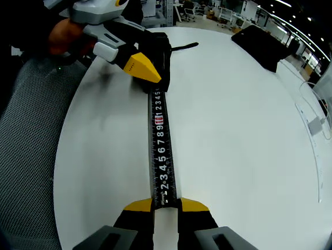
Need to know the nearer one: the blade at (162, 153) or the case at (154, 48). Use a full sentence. Of the two, the blade at (162, 153) and the case at (154, 48), the one nearest the camera is the blade.
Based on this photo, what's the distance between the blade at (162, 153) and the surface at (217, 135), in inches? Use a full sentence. The Euclidean distance from the blade at (162, 153) to the surface at (217, 135) measures 3.2 inches.
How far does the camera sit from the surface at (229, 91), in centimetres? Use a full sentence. The camera is separated from the surface at (229, 91) by 19.2 centimetres.
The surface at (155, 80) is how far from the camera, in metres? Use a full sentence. From the viewpoint of this photo, the surface at (155, 80) is 0.150 metres away.
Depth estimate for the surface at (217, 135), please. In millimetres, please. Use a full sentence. The surface at (217, 135) sits 153 millimetres from the camera.
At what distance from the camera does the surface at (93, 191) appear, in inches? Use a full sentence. The surface at (93, 191) appears at a camera distance of 4.8 inches.
